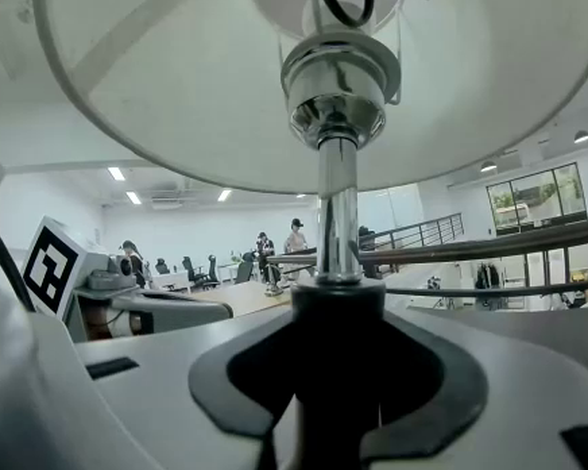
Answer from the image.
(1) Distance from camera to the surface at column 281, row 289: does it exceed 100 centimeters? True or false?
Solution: true
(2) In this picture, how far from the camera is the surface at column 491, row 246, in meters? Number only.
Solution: 0.576
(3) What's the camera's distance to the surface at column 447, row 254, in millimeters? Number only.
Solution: 752
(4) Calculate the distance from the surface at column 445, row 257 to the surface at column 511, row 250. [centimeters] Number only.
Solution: 29.4
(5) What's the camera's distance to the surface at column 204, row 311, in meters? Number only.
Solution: 0.186
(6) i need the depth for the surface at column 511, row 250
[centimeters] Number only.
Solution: 50.4
